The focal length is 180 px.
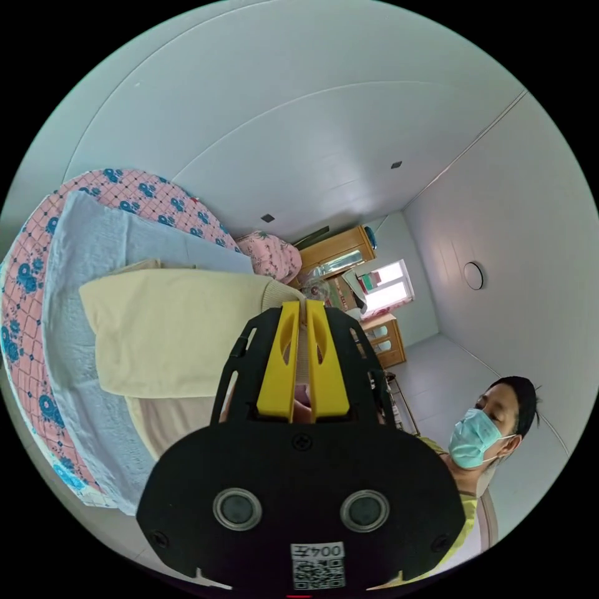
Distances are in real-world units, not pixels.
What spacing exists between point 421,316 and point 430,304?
33.7 cm

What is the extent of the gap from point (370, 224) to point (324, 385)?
13.018 feet

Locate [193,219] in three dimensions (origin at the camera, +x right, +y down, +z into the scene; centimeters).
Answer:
(-63.7, -49.2, 84.7)

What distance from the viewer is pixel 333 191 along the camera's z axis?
162.9 centimetres

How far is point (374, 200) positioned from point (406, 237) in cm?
154.4

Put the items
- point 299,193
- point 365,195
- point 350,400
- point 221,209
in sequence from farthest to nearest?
point 365,195 → point 299,193 → point 221,209 → point 350,400

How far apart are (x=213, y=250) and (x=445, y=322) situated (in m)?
4.152

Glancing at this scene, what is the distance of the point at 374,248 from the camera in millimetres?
2969

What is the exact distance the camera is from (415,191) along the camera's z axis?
7.050 feet

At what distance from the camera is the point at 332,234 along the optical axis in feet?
10.737

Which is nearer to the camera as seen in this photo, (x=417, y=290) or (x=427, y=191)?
(x=427, y=191)

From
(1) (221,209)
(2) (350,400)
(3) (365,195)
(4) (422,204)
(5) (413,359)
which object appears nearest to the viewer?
(2) (350,400)

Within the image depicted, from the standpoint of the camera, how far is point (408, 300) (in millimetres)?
3460

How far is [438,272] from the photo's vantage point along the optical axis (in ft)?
8.982

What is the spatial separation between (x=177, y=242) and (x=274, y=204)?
3.664 ft

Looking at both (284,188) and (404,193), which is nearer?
(284,188)

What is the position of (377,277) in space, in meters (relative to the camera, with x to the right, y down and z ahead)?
(1.610, -0.560, 3.493)

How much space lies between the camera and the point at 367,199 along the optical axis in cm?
211.9

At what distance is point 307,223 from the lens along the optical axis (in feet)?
7.882

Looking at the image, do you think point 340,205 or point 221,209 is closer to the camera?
point 221,209

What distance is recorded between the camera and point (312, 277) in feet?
10.709

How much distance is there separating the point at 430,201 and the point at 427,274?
1.612 m

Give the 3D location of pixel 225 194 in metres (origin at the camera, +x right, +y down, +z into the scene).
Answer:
(-0.563, -0.803, 1.083)
